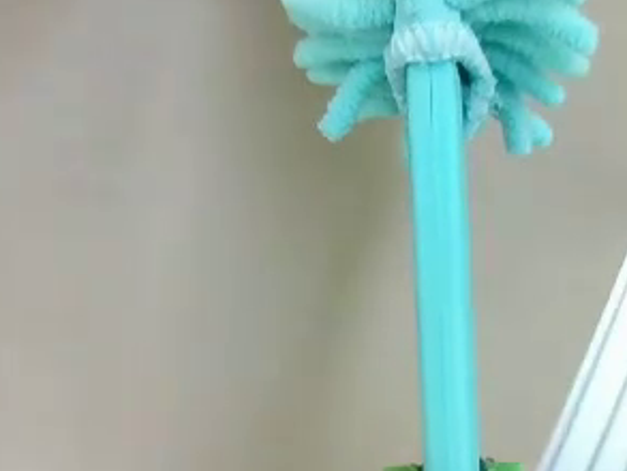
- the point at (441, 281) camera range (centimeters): 12.5
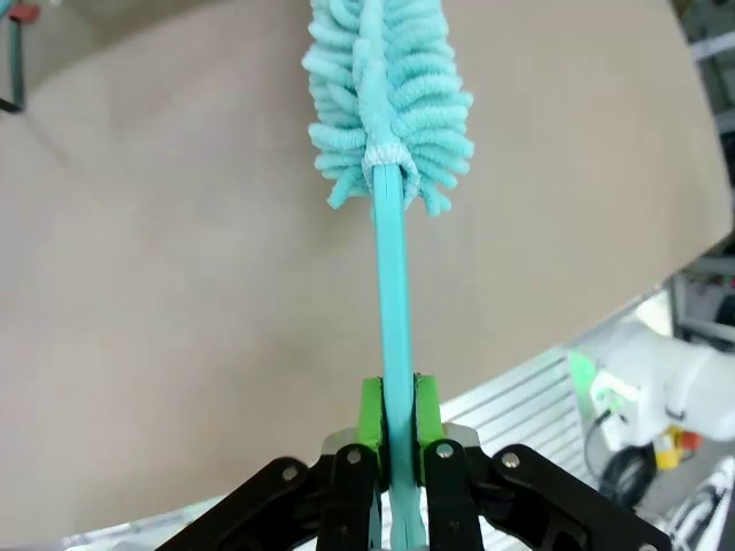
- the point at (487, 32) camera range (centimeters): 34.0
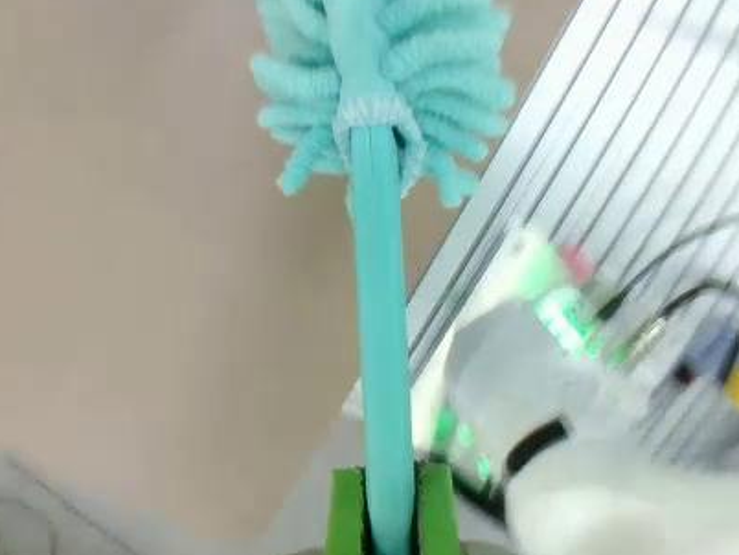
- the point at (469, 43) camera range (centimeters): 13.2
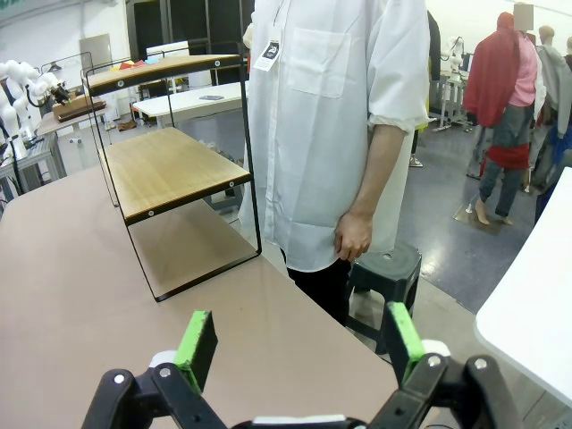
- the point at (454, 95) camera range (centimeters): 378.3
